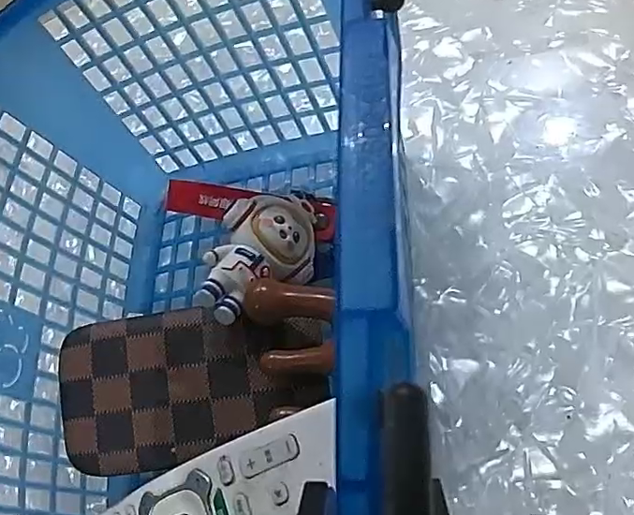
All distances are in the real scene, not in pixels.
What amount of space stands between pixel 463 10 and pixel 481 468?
0.273 m

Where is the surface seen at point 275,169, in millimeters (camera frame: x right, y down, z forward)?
(-22, -46, 297)

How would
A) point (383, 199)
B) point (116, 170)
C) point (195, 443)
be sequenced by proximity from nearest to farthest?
point (383, 199) → point (195, 443) → point (116, 170)

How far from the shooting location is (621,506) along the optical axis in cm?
18.3

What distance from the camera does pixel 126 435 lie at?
8.49 inches

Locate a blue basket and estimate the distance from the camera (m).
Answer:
(366,161), 0.112 m

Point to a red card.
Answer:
[201, 199]

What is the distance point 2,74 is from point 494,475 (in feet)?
0.880

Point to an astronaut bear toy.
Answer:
(261, 257)

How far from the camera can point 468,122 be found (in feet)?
0.962

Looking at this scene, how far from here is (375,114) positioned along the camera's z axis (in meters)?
0.115

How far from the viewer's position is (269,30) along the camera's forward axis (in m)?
0.229

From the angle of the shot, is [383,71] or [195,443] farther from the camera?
[195,443]

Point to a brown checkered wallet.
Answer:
(169, 386)

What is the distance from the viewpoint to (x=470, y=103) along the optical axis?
0.299 m

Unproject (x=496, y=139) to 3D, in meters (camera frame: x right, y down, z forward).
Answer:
(0.091, -0.063, 0.282)

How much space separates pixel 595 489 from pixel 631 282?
0.090 meters

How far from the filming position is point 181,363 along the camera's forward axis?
22.2 centimetres

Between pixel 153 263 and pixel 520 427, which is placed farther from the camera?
pixel 153 263

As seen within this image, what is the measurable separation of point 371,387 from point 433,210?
7.59 inches

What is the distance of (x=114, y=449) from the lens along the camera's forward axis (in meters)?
0.215
